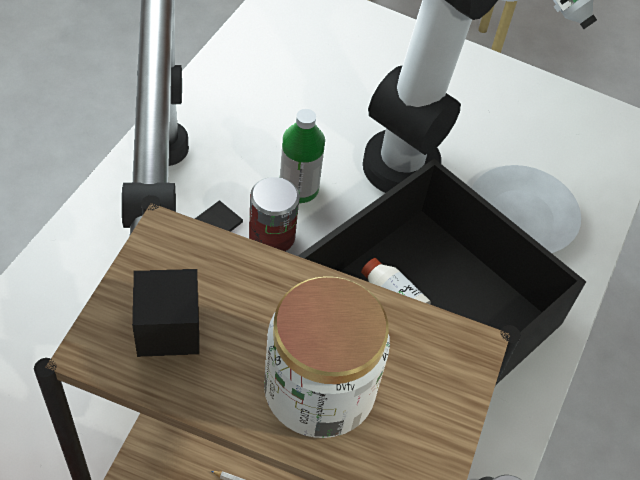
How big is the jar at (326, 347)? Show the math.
Physical size: about 11.6 cm
Opposite edges: (305, 435), (344, 279)
Apparent size = sqrt((344 - 305)^2 + (435 - 279)^2) = 161 px
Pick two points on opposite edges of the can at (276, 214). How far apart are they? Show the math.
Physical size: about 7.0 cm
Opposite edges: (250, 213), (297, 215)
Apparent size = sqrt((297 - 250)^2 + (215 - 213)^2) = 47 px
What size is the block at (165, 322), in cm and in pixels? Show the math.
Physical size: about 6.4 cm
Opposite edges: (164, 270), (166, 355)
Apparent size = sqrt((166 - 164)^2 + (355 - 270)^2) = 85 px
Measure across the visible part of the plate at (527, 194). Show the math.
Physical size: about 17.5 cm
Opposite edges: (495, 168), (576, 233)
Apparent size = sqrt((576 - 495)^2 + (233 - 168)^2) = 104 px
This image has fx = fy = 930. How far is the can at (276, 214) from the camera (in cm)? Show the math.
Distance = focal length * physical size / apparent size = 930 * 7.0 / 47 = 138.5 cm
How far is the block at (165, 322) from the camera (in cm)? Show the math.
Distance = focal length * physical size / apparent size = 930 * 6.4 / 85 = 70.0 cm
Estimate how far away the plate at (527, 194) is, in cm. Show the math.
Distance = focal length * physical size / apparent size = 930 * 17.5 / 104 = 156.5 cm
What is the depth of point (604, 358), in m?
2.254
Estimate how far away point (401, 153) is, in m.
1.498
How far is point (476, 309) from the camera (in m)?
1.425
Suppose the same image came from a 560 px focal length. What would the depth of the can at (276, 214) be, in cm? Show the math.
Distance = focal length * physical size / apparent size = 560 * 7.0 / 47 = 83.4 cm
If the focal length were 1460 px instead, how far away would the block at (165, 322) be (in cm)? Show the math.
Distance = focal length * physical size / apparent size = 1460 * 6.4 / 85 = 109.9 cm
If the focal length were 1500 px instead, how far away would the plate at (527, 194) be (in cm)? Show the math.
Distance = focal length * physical size / apparent size = 1500 * 17.5 / 104 = 252.4 cm
